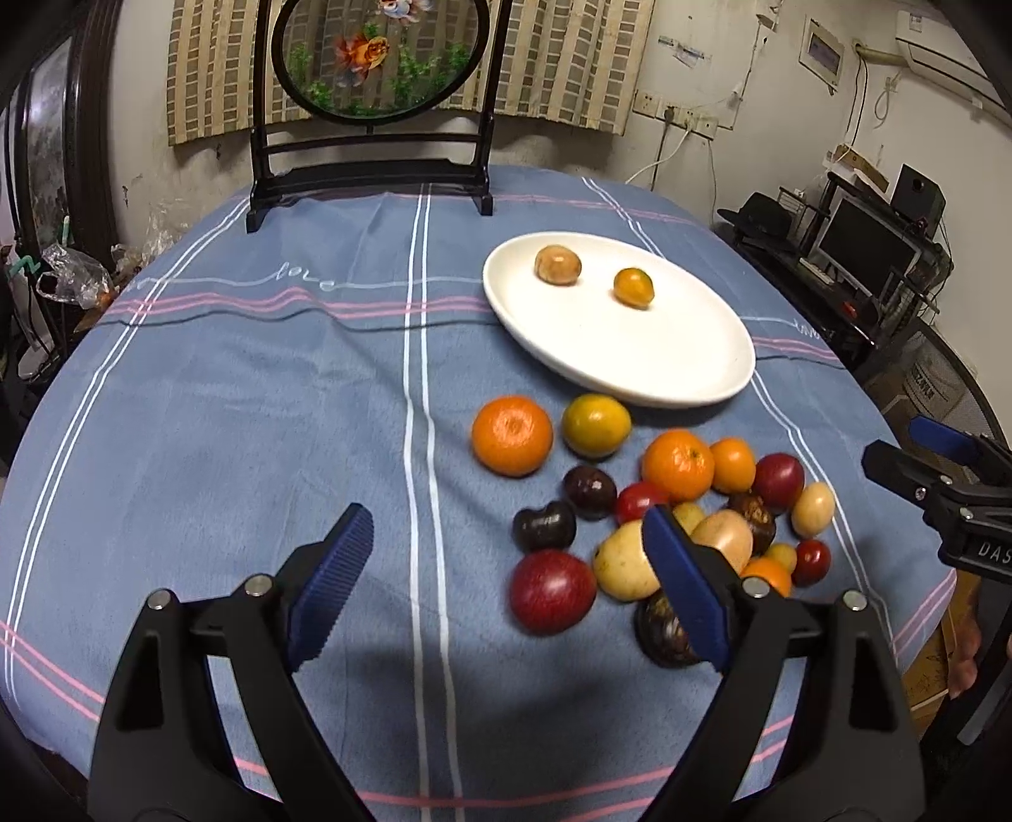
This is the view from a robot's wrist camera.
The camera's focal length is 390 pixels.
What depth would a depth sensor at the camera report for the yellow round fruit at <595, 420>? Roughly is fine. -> 219 millimetres
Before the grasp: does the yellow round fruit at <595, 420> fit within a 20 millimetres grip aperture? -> no
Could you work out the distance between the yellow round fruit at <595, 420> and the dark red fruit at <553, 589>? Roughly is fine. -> 104 millimetres
